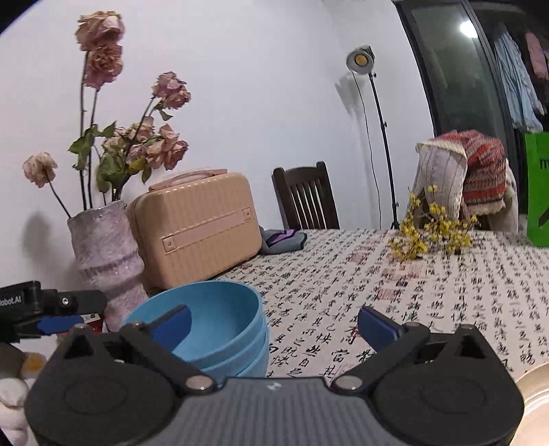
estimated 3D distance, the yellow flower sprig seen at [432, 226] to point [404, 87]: 1.629 meters
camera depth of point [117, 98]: 0.536 meters
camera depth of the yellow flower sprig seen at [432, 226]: 0.529 meters
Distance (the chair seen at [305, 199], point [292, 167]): 0.167 meters
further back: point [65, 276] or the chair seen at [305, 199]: the chair seen at [305, 199]
